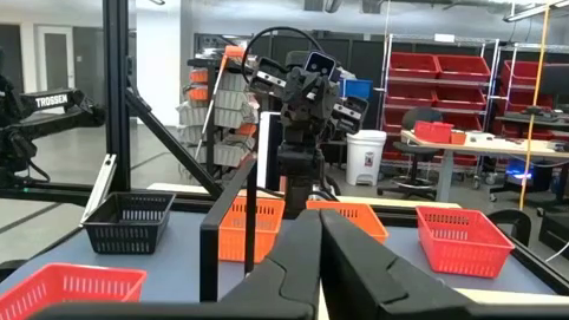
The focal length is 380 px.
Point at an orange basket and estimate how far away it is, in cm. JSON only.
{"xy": [274, 208], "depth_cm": 67.5}
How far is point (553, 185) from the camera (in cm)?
364.6
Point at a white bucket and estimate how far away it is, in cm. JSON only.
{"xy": [366, 142], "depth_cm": 417.5}
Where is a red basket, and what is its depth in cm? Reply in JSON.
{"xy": [463, 67], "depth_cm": 426.4}
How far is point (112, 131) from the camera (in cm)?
72.4
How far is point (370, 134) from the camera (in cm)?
419.7
